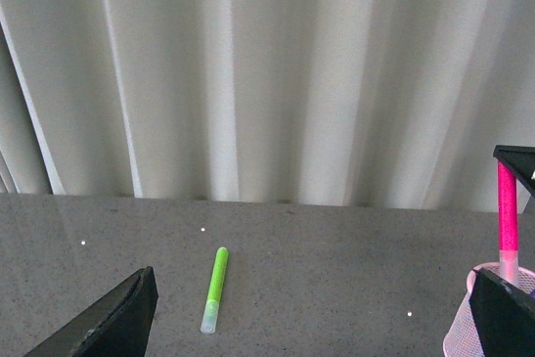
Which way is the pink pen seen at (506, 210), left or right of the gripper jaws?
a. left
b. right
b
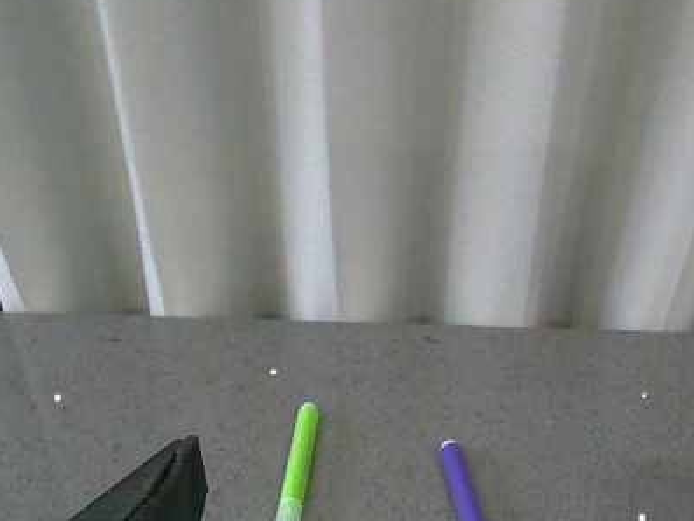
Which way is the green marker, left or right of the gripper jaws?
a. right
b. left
b
